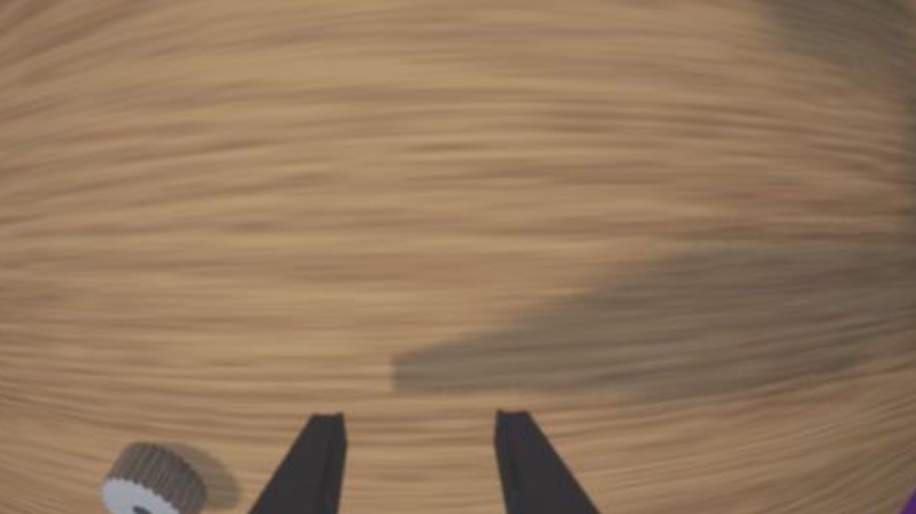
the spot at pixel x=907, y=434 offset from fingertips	right 272 mm, down 66 mm, forward 9 mm
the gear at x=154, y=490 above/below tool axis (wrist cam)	down 42 mm
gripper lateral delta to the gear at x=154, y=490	left 97 mm
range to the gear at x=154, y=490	143 mm
